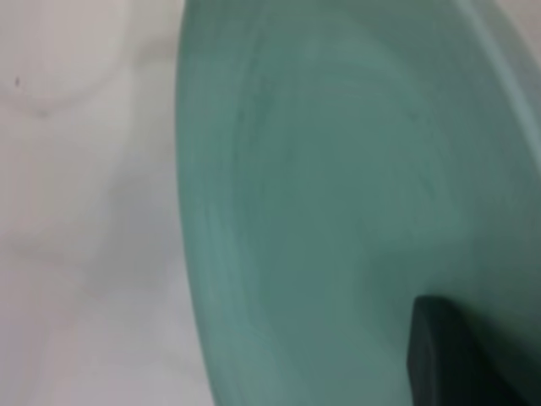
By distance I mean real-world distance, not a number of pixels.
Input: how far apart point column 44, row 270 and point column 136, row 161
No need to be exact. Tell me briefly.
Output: Estimated: 4 inches.
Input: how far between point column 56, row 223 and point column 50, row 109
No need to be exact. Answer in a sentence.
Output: I get 3 inches.
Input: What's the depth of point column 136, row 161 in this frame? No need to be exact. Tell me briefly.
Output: Approximately 13 inches.
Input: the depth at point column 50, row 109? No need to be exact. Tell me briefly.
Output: Roughly 14 inches.
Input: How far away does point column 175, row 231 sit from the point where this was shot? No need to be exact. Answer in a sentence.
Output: I'd estimate 12 inches.
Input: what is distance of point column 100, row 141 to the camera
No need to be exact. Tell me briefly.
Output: 13 inches.
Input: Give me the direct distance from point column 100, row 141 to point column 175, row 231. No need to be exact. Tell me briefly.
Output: About 3 inches, straight-line.
